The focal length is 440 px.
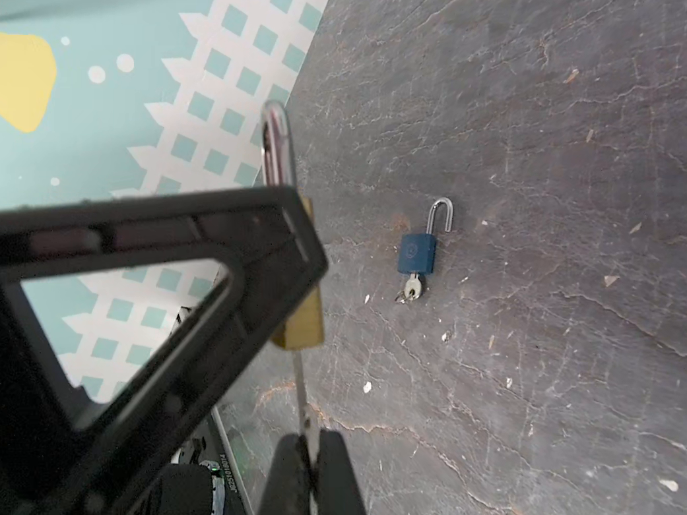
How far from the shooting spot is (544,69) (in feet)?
0.879

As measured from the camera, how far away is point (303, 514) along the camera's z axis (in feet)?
0.246

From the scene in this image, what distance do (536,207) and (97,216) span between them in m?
0.238

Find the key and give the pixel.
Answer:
(299,389)

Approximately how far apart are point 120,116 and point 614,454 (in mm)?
591

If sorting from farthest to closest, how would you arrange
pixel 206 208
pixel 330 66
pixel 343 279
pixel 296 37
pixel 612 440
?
pixel 296 37
pixel 330 66
pixel 343 279
pixel 612 440
pixel 206 208

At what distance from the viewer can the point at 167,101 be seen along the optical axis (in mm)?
570

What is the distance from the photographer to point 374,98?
40.6 centimetres

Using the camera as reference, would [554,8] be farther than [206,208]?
Yes

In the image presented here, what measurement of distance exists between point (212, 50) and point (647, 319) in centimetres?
56.8

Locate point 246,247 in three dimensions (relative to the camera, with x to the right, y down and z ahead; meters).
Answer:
(-0.015, -0.002, 0.068)

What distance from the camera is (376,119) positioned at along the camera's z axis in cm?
39.5

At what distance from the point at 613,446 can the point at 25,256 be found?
22.1 cm

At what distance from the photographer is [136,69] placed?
1.772ft

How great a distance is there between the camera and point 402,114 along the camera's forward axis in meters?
0.366

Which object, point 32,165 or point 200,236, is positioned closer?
point 200,236

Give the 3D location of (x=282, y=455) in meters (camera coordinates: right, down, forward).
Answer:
(-0.012, 0.035, 0.089)

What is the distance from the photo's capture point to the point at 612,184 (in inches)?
8.77
